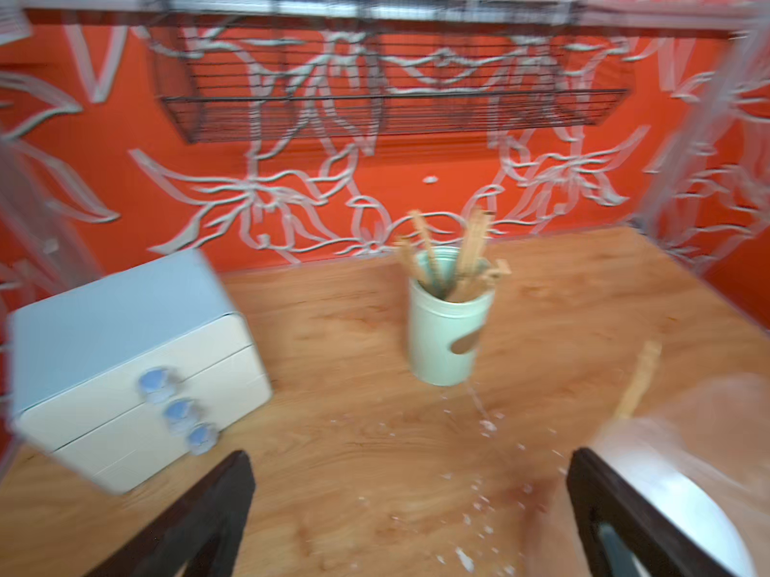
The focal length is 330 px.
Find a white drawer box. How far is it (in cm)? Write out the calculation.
Position in the image: (154, 318)
Edge pixels: (92, 283), (164, 466)
Span in pixels = sqrt((164 - 92)^2 + (466 - 283)^2) = 197 px
Physical span ≈ 19.8 cm
Distance = focal length * physical span / span in pixels = 330 * 19.8 / 197 = 33.2 cm
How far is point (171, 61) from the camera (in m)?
0.405
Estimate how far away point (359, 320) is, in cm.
54.2
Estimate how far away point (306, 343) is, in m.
0.503
